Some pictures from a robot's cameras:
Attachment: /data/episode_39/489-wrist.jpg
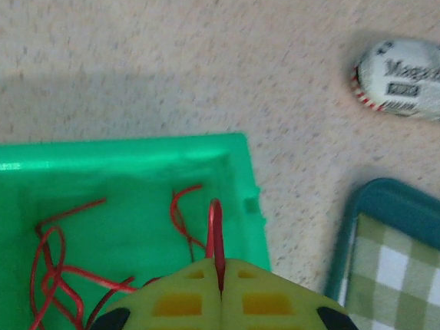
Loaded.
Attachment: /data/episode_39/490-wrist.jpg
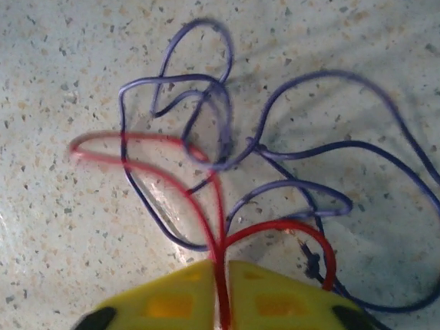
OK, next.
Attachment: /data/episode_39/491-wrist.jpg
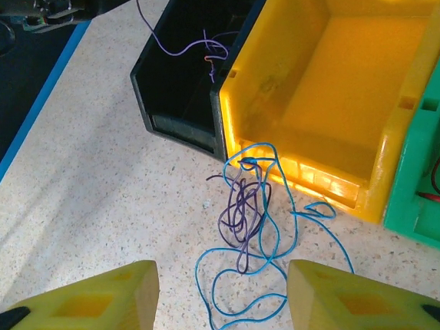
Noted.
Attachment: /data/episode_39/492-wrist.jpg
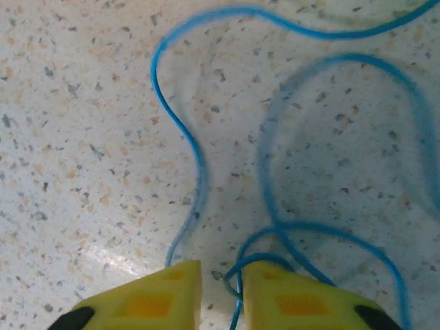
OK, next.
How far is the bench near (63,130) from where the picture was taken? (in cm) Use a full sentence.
The distance from the camera to the bench near (63,130) is 10.8 cm.

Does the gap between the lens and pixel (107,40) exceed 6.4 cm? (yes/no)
yes

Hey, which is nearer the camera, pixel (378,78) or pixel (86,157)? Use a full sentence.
When pixel (378,78) and pixel (86,157) are compared by distance to the camera, the closer is pixel (378,78).

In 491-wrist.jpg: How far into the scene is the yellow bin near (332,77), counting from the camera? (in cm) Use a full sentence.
Looking through the camera, the yellow bin near (332,77) is about 25.8 cm away.

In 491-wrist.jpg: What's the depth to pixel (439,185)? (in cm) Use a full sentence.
The range from the camera to pixel (439,185) is 19.0 cm.

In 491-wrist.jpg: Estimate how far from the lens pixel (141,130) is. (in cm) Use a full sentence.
Pixel (141,130) appears at a camera distance of 38.2 cm.

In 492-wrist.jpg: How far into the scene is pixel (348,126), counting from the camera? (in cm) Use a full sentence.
From where the picture was taken, pixel (348,126) is about 8.8 cm away.

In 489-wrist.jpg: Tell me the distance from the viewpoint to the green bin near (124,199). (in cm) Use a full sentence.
The depth at the green bin near (124,199) is 19.1 cm.

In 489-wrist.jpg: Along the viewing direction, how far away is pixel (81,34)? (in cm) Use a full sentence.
The distance between the lens and pixel (81,34) is 22.1 cm.

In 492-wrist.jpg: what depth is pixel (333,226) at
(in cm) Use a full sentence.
The estimated depth of pixel (333,226) from the camera is 9.1 cm.

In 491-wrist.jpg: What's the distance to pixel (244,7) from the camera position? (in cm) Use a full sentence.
The distance between the lens and pixel (244,7) is 32.9 cm.

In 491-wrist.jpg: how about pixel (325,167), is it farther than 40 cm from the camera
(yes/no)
no

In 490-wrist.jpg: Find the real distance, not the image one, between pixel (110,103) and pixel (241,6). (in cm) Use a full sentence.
Going straight from pixel (110,103) to pixel (241,6) covers 6.2 cm.

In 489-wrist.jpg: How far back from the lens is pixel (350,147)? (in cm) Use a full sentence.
The distance from the camera to pixel (350,147) is 24.9 cm.

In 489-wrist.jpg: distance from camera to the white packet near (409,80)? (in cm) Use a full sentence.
The camera sees the white packet near (409,80) at a depth of 23.7 cm.

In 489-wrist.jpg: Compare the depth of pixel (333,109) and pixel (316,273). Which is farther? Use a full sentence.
In terms of distance to the camera, between pixel (333,109) and pixel (316,273) the larger belongs to pixel (333,109).

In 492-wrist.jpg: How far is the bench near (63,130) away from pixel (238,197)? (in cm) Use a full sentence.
The segment joining the bench near (63,130) and pixel (238,197) has a length of 6.8 cm.

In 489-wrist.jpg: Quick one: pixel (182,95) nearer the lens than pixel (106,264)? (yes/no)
no

